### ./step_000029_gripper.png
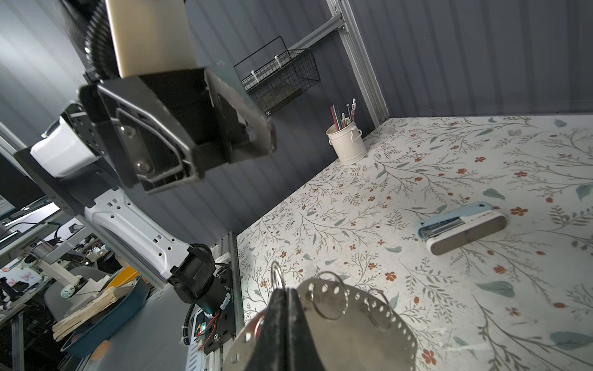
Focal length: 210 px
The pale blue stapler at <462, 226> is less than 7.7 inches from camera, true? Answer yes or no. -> No
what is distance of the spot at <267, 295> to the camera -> ~17.4 inches
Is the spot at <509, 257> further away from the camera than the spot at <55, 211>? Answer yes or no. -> No
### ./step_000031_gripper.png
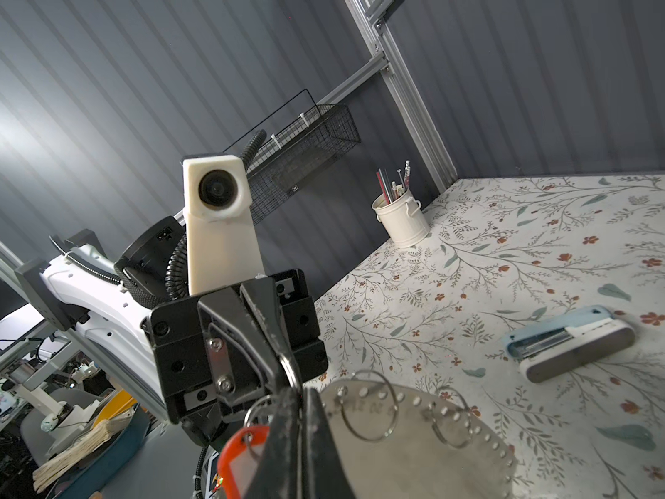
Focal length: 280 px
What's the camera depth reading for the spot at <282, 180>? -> ~25.8 inches
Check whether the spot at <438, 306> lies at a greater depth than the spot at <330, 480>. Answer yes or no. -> Yes
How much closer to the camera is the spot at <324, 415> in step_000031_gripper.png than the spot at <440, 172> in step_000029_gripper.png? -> 14.2 inches
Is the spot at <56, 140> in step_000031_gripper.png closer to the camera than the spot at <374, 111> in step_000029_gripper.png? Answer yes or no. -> Yes
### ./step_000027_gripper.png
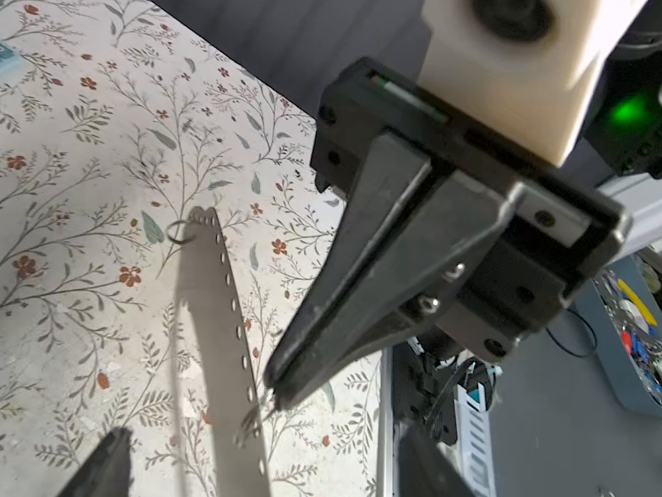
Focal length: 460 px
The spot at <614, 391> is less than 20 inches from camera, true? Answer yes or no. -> No
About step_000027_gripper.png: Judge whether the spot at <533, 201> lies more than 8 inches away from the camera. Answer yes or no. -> No
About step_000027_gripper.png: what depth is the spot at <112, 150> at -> ~15.9 inches
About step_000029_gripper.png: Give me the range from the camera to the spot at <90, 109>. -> ~4.9 inches
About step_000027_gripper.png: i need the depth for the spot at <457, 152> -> ~5.9 inches
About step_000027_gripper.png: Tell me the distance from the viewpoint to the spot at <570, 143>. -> ~5.8 inches
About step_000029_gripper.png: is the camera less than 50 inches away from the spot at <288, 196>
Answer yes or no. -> Yes
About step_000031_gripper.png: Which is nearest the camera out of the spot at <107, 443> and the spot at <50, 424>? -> The spot at <107, 443>
